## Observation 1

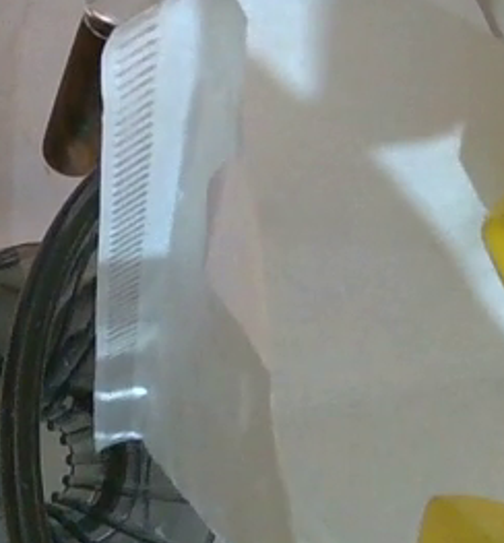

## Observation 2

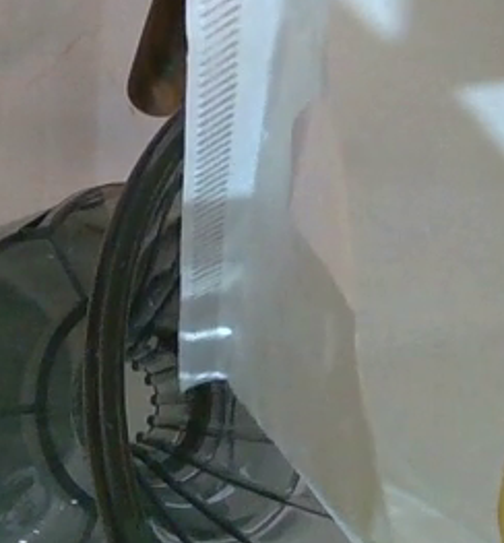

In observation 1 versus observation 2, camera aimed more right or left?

Right.

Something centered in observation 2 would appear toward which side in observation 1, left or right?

Left.

